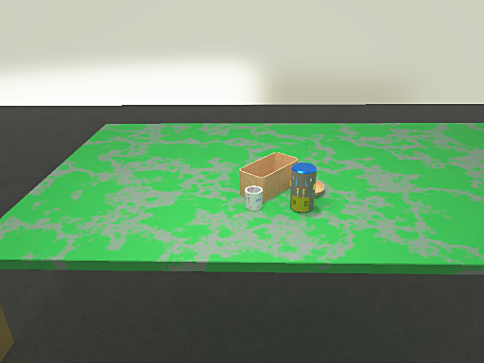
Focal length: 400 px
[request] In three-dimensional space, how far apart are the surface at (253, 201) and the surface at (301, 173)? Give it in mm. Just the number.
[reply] 151
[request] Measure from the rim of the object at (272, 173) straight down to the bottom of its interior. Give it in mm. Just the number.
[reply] 75
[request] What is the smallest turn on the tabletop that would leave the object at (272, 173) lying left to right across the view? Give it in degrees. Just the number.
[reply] 48
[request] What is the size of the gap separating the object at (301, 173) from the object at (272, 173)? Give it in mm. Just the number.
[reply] 65
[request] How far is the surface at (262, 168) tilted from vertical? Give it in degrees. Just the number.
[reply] 0
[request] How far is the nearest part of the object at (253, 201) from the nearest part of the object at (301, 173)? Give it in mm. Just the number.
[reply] 75
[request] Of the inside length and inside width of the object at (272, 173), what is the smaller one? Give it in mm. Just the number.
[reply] 87
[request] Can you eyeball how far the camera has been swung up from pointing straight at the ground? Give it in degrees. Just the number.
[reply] 64
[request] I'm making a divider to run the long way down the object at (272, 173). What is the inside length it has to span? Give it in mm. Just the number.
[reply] 177
